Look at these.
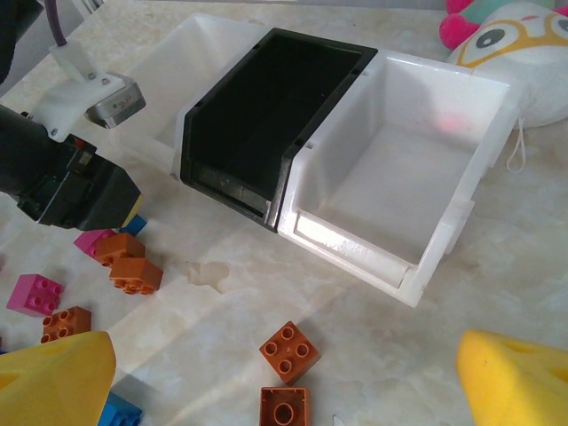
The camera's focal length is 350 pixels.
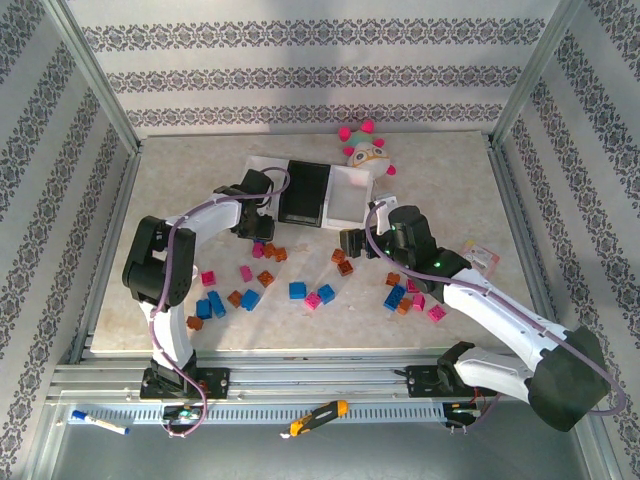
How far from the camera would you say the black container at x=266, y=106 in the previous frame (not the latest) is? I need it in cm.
39.3
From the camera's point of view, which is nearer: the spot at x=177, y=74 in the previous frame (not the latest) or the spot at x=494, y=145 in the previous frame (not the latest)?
spot at x=494, y=145 in the previous frame (not the latest)
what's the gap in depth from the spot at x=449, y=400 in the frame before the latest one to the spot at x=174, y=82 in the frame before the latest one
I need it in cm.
19.8
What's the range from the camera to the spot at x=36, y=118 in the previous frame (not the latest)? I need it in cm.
26.5
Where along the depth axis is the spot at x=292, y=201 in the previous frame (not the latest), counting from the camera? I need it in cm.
27.2
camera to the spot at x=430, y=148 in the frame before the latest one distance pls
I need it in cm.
33.3
